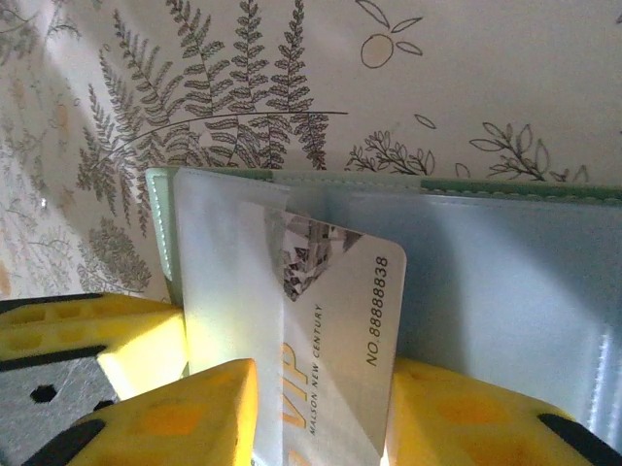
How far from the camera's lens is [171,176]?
0.134m

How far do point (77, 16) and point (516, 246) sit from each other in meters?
0.204

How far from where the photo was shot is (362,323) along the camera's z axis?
0.083 m

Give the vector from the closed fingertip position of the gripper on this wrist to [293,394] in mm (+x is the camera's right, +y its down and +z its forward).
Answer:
(-7, 9, 11)

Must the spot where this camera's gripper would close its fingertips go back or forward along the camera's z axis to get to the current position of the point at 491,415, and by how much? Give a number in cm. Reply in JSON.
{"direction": "back", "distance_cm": 2.8}

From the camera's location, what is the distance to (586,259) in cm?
6.7

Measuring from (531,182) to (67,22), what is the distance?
0.209 m

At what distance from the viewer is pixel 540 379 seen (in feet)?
0.243

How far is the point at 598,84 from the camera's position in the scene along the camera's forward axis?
6.8cm

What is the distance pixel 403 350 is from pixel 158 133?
12.1 cm

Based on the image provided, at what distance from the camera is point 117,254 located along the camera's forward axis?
18.3 centimetres

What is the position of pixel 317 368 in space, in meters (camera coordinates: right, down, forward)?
(0.001, 0.034, 0.096)

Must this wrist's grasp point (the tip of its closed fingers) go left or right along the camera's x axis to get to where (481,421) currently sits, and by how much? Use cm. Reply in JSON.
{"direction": "right", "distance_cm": 2.8}

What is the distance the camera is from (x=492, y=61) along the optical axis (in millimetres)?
77

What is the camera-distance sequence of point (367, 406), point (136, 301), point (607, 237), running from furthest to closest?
point (136, 301), point (367, 406), point (607, 237)

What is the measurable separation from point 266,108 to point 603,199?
0.284 ft

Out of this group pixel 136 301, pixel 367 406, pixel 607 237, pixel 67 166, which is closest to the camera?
pixel 607 237

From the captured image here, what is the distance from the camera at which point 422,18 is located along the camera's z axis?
0.084 metres

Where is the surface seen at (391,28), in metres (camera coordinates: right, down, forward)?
(0.018, -0.048, 0.088)

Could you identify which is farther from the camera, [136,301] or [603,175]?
[136,301]

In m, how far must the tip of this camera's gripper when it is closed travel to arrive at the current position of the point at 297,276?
0.025

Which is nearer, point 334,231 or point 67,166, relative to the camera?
point 334,231

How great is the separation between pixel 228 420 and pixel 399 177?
0.211ft

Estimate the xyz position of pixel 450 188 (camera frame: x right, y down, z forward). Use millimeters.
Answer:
(31, -10, 86)

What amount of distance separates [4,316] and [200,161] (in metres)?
0.085

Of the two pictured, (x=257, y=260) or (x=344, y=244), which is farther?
(x=257, y=260)

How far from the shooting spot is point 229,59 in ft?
0.392
